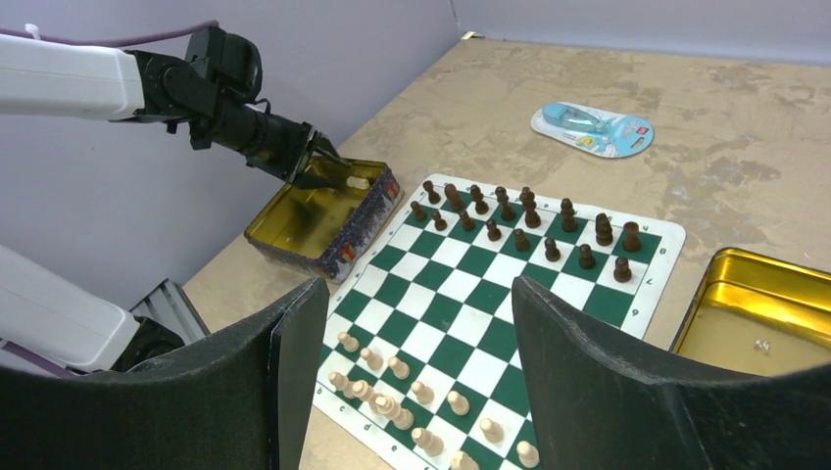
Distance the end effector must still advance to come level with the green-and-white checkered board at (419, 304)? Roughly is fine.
16 cm

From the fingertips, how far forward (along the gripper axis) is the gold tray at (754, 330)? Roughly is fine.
7 cm

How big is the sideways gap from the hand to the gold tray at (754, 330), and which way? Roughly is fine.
27 cm to the right

